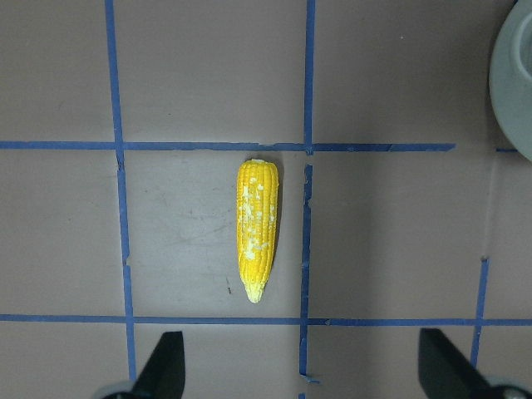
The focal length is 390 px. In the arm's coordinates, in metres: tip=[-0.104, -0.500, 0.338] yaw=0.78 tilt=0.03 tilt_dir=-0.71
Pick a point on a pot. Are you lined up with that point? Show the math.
Pot: pixel (514, 83)
Spot straight below the gripper: (279, 208)
Gap right in the picture ≈ 0.267 m
Gap up in the picture ≈ 0.144 m
Picture right, in the arm's axes = (cos(yaw), sin(yaw)) = (cos(0.78), sin(0.78)) = (0.711, 0.703)
Picture up, in the arm's axes = (-sin(yaw), cos(yaw)) = (-0.703, 0.711)
Move = gap right × picture right + gap up × picture up = 0.267 × (0.711, 0.703) + 0.144 × (-0.703, 0.711) = (0.089, 0.290) m
Goal = tip + move = (-0.104, -0.500) + (0.089, 0.290) = (-0.015, -0.210) m
Length of the move = √(0.089² + 0.290²) = 0.303 m
Lined up (within 0.02 m)? 0.303 ≥ 0.02, so no
